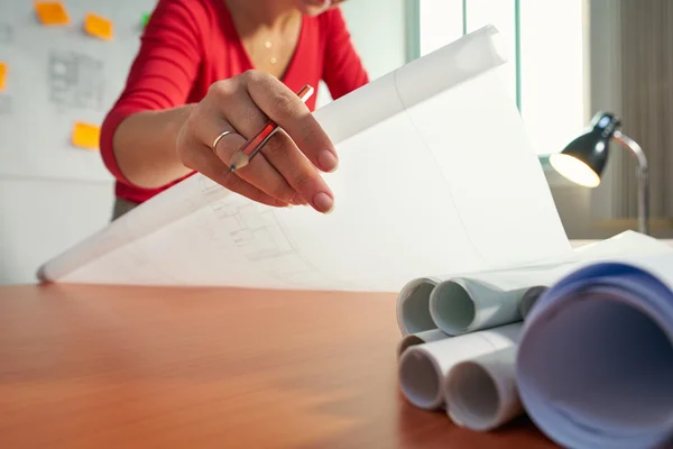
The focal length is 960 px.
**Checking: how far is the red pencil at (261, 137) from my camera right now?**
Roughly 1.033 m.

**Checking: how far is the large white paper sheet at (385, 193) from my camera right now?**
Roughly 1.229 m.

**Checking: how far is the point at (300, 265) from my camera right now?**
Roughly 1.367 m.

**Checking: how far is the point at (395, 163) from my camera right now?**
Roughly 1.198 m.

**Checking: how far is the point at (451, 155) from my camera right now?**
Roughly 1.163 m.

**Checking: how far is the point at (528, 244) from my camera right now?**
Roughly 1.181 m.

